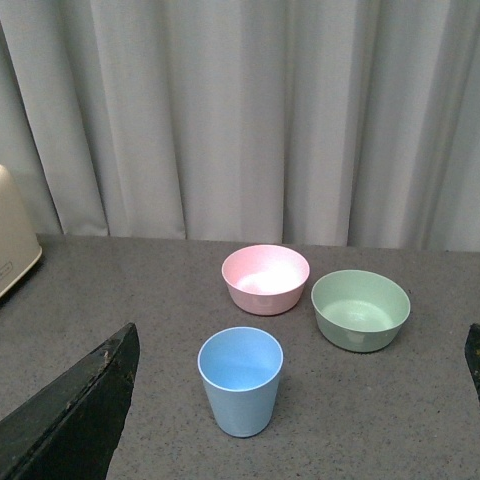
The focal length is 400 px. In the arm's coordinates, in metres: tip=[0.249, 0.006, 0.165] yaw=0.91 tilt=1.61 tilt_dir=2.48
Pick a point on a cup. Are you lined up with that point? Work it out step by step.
Cup: pixel (239, 360)
Going straight down, the gripper lands: below the image
Offset right in the image ≈ -0.039 m
Offset up in the image ≈ 0.229 m
Image right, in the arm's axes = (cos(yaw), sin(yaw)) = (cos(0.91), sin(0.91)) = (0.614, 0.790)
Image up, in the arm's axes = (-sin(yaw), cos(yaw)) = (-0.790, 0.614)
Move = offset right × image right + offset up × image up = -0.039 × (0.614, 0.790) + 0.229 × (-0.790, 0.614) = (-0.205, 0.110) m
Target = tip + move = (0.249, 0.006) + (-0.205, 0.110) = (0.044, 0.116) m
Length of the move = √((-0.205)² + 0.110²) = 0.233 m
Lined up (within 0.02 m)? 0.233 ≥ 0.02, so no
